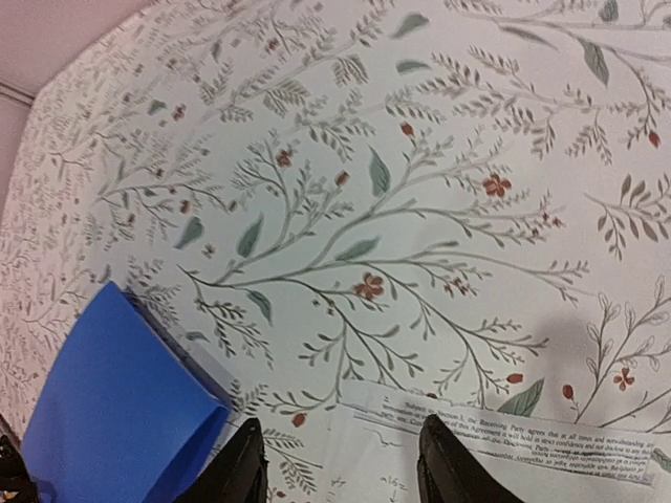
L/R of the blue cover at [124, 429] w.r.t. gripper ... left
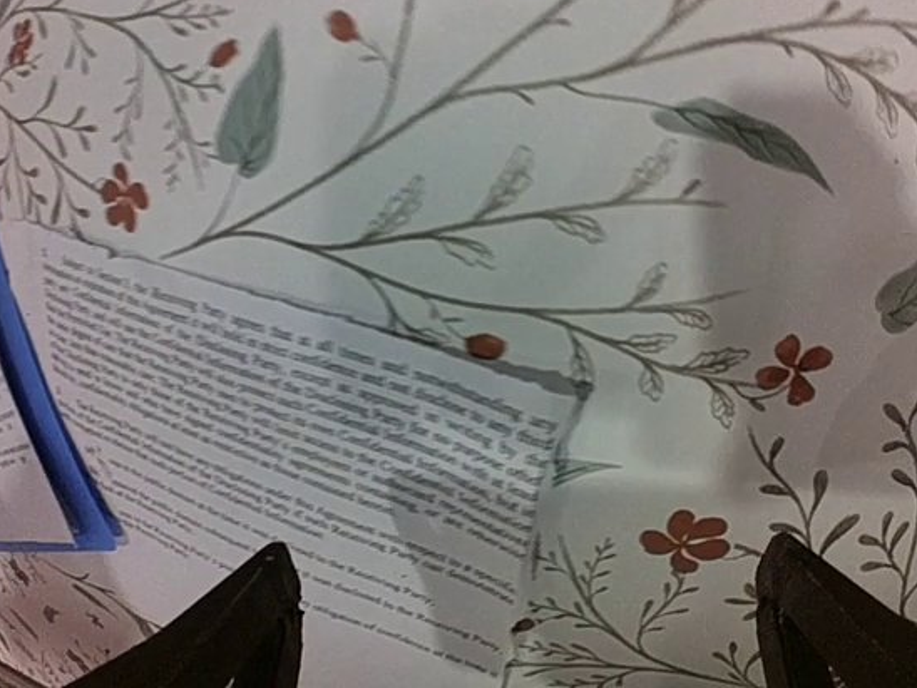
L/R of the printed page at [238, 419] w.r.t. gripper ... left
